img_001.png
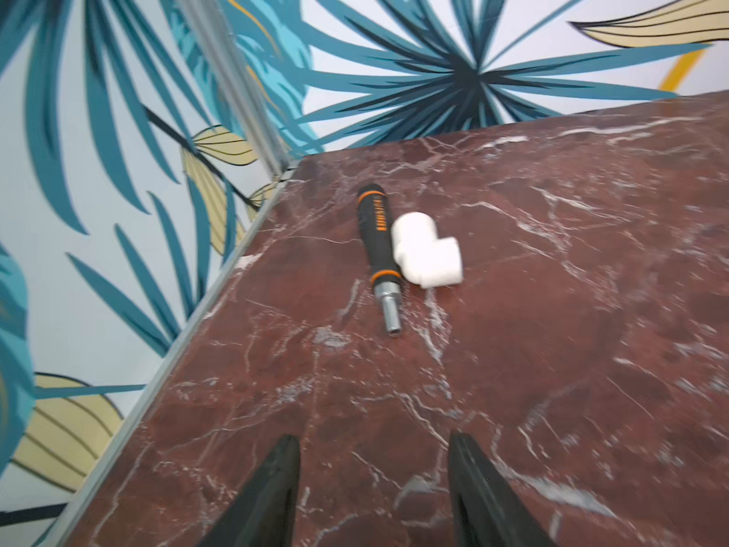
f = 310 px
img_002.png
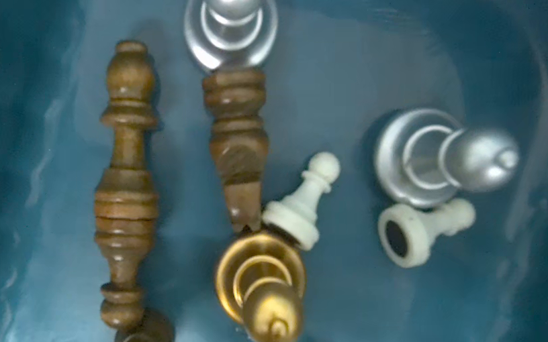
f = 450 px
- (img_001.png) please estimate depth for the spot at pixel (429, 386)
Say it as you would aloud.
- twenty centimetres
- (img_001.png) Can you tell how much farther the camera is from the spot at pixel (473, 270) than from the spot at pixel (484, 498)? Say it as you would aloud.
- eighteen centimetres
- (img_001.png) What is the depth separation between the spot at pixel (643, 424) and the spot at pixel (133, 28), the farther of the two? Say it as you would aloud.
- seventeen centimetres
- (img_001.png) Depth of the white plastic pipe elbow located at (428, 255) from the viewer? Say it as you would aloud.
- twenty-three centimetres
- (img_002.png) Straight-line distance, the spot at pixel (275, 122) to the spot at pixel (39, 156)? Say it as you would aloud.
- six centimetres
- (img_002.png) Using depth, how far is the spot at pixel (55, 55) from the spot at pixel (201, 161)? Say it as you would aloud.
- five centimetres
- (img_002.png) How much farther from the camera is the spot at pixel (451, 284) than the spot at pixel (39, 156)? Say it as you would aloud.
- two centimetres
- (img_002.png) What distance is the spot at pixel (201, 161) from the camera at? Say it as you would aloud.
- thirteen centimetres
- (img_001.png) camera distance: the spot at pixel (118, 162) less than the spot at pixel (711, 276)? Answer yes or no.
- no
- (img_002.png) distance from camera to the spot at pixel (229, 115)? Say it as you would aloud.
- eleven centimetres
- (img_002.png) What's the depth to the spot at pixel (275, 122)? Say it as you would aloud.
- thirteen centimetres
